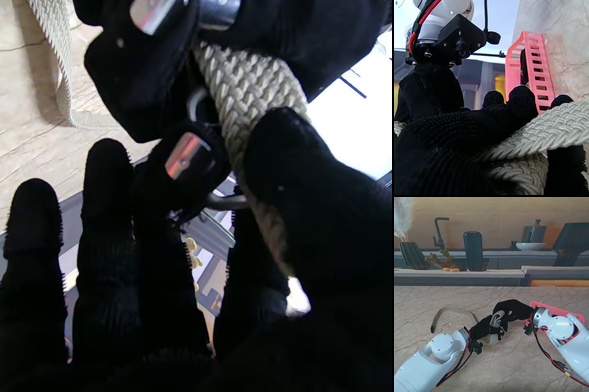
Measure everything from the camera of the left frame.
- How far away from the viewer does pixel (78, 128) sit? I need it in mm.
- Roughly 387mm
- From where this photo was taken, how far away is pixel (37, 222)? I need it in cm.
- Roughly 9.4cm
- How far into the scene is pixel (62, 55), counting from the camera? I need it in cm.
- Roughly 25.3cm
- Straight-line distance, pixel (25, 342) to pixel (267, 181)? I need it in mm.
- Roughly 81mm
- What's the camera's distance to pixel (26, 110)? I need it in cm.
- Roughly 27.7cm
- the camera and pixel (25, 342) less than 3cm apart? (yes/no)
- No
